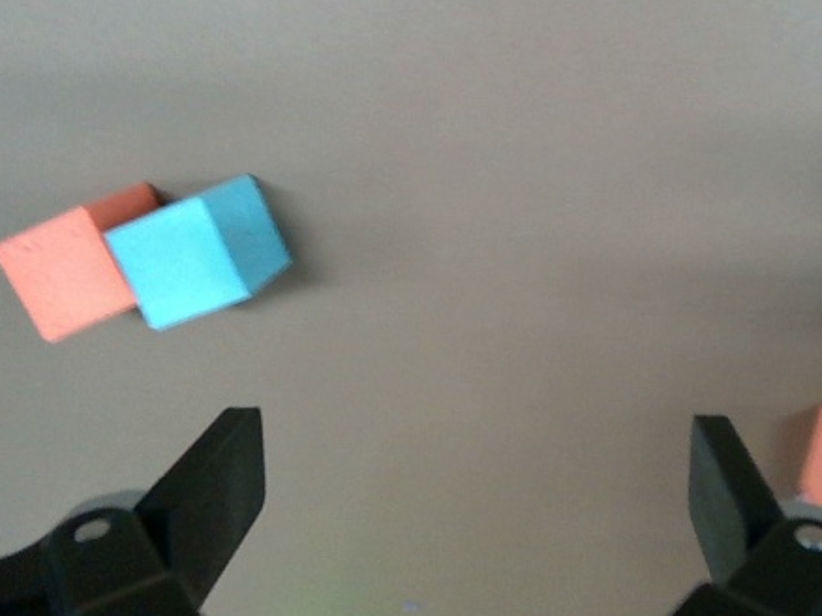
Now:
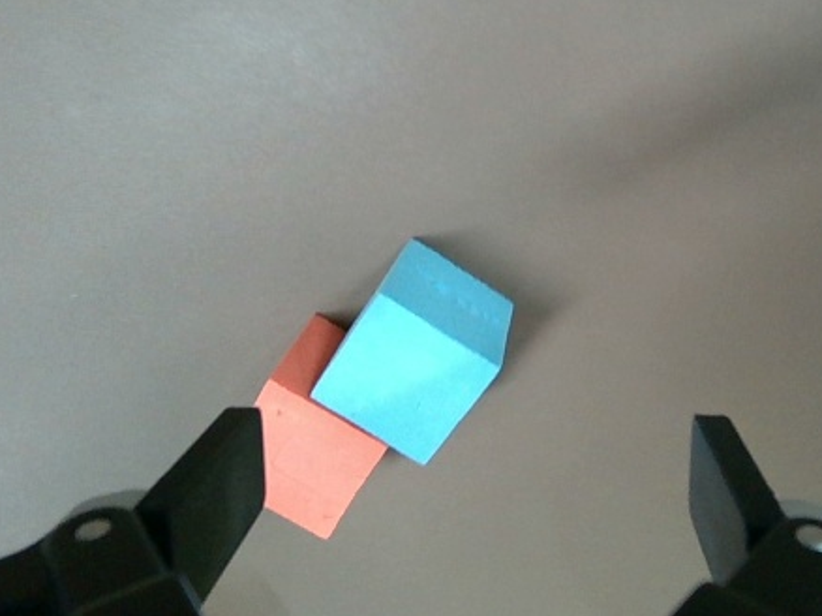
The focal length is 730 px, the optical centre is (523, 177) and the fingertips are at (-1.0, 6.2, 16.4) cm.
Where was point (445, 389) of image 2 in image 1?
[202, 287]
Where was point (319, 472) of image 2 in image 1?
[73, 289]
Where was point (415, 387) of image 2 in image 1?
[182, 273]
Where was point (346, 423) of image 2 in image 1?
[116, 268]
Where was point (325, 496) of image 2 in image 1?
[65, 309]
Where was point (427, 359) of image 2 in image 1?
[203, 260]
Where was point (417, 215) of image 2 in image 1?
[263, 161]
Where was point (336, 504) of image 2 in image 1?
[70, 320]
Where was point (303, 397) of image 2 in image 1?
[98, 232]
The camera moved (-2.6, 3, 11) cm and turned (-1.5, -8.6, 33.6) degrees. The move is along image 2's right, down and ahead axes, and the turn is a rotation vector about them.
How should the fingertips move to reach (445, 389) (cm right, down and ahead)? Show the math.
Same point in image 1: (202, 287)
Lens distortion: small, but the parallax is too slight for a reliable depth
Depth ≈ 30.4 cm
Right of the camera = (x - centre x) · depth / focal length = (445 - 523) · 30.4 / 730 = -3.2 cm
Down from the camera = (y - centre y) · depth / focal length = (389 - 177) · 30.4 / 730 = 8.8 cm
From the fingertips = (right, down, depth) - fingertips = (-3.2, 8.8, 30.4) - (-1.0, 6.2, 16.4) = (-2.2, 2.6, 14.0) cm
Between the fingers? no
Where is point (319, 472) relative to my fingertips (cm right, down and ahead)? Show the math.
Same point in image 1: (73, 289)
Lens distortion: small
With the camera's turn undone = (73, 289) rotated by (1.5, 8.6, -33.6) degrees = (328, 447)
Shift in y = 447 - 472 = -25 px
Pixels from centre = 447 - 177 = 270 px
Depth = (focal length · move down - pixels from centre · move ahead) / shift = (730 · 3 - 270 · 11) / (-25) = (2190 - 2970) / (-25) = -780 / (-25) = 31.2 cm
Right of the camera = (x - centre x) · depth / focal length = (319 - 523) · 31.2 / 730 = -8.7 cm
Down from the camera = (y - centre y) · depth / focal length = (472 - 177) · 31.2 / 730 = 12.6 cm
From the fingertips = (right, down, depth) - fingertips = (-8.7, 12.6, 31.2) - (-1.0, 6.2, 16.4) = (-7.7, 6.4, 14.8) cm
Between the fingers? no
